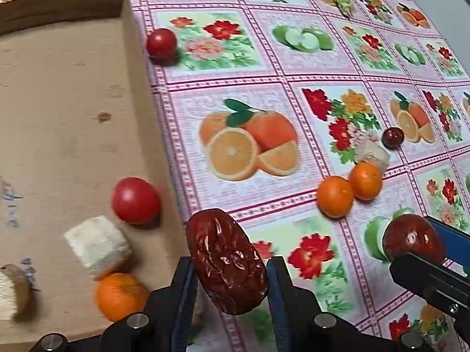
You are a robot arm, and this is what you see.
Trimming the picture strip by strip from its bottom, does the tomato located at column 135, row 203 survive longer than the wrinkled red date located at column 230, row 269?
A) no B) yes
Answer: B)
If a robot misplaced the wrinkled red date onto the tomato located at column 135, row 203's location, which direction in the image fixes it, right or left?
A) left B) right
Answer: B)
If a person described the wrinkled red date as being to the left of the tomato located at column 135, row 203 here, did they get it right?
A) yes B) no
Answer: B)
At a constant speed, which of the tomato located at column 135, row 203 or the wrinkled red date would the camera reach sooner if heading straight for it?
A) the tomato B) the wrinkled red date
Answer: B)
